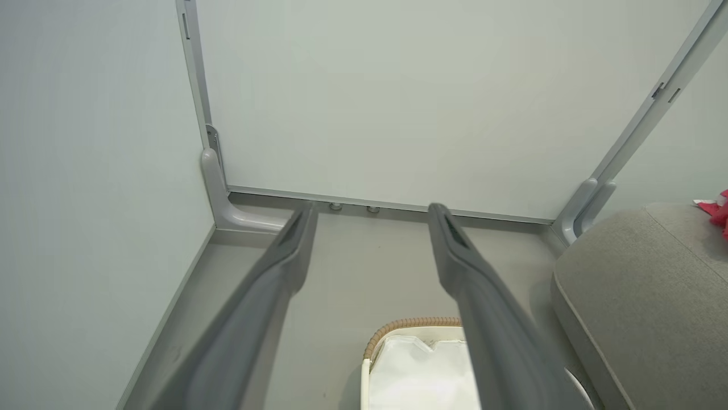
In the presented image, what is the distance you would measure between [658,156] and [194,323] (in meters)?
1.17

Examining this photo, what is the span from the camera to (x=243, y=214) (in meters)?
0.59

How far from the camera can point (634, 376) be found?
40.0 cm

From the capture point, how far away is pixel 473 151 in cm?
66.9

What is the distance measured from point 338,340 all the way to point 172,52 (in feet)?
1.78

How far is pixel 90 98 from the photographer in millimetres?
248

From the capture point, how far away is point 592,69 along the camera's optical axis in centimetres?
56.7

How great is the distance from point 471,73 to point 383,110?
7.54 inches

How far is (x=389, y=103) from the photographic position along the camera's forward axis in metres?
0.59

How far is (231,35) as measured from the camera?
0.49 meters

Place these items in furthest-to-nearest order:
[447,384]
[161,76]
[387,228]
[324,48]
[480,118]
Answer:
[387,228] → [480,118] → [324,48] → [447,384] → [161,76]

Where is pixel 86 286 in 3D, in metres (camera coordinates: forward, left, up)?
(0.267, 0.291, -0.097)

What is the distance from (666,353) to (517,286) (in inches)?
13.10

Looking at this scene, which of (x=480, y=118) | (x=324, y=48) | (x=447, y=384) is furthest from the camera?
(x=480, y=118)

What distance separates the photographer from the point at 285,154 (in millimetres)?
644

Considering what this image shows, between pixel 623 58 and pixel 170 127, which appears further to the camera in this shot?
pixel 623 58

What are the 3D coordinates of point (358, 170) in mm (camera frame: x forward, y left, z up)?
(683, 21, 58)

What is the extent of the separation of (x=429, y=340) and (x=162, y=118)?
1.682ft

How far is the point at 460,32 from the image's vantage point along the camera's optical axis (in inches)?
20.14

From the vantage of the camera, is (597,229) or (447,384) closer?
(447,384)

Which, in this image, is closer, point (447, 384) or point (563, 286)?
point (447, 384)

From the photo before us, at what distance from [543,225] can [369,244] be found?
59.2 centimetres

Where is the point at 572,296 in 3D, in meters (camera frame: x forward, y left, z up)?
(0.534, -0.407, -0.205)
